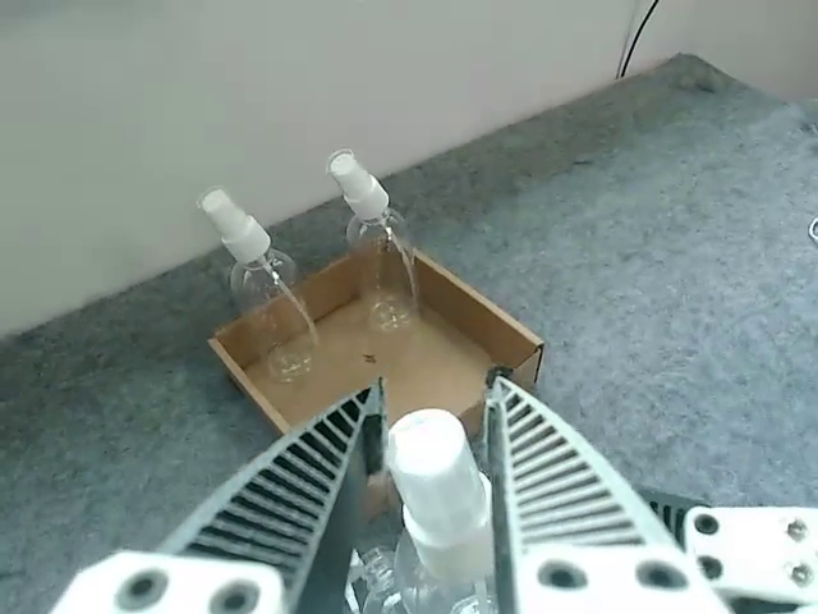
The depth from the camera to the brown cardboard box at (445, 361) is forty centimetres.
